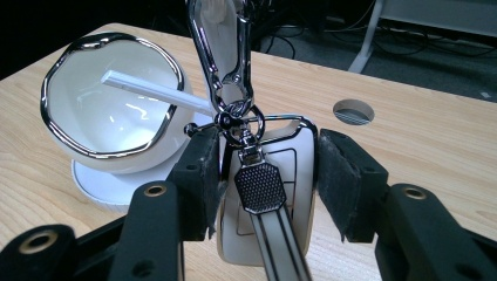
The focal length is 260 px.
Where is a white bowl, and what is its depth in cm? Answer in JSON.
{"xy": [116, 128], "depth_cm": 28.0}
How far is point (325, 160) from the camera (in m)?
0.096
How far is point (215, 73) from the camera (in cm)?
8.9
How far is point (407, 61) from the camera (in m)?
1.500
